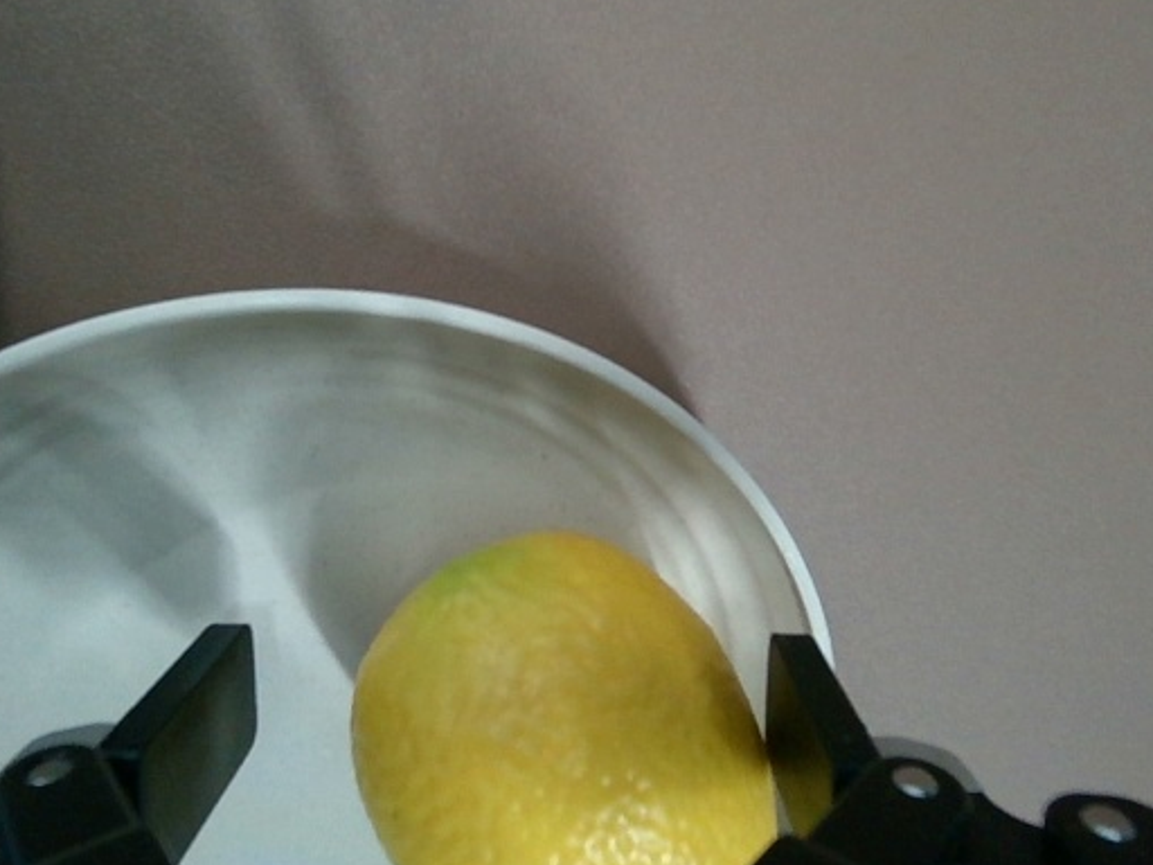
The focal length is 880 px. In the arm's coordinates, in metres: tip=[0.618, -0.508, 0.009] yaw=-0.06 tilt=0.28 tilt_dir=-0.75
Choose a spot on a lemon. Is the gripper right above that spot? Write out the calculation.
Lemon: pixel (561, 719)
Spot straight below the gripper: (504, 643)
Error right in the picture ≈ 0.002 m
Error up in the picture ≈ 0.020 m (measured in the arm's xy plane; from this camera angle, the point appears below the landing spot)
Picture right, in the arm's axes = (cos(yaw), sin(yaw)) = (cos(-0.06), sin(-0.06)) = (0.998, -0.060)
Picture up, in the arm's axes = (-sin(yaw), cos(yaw)) = (0.060, 0.998)
Move = error right × picture right + error up × picture up = 0.002 × (0.998, -0.060) + 0.020 × (0.060, 0.998) = (0.003, 0.020) m
Goal = tip + move = (0.618, -0.508) + (0.003, 0.020) = (0.621, -0.488) m
Length of the move = √(0.003² + 0.020²) = 0.02022 m
Lined up (within 0.02 m)? 0.02022 ≥ 0.02, so no
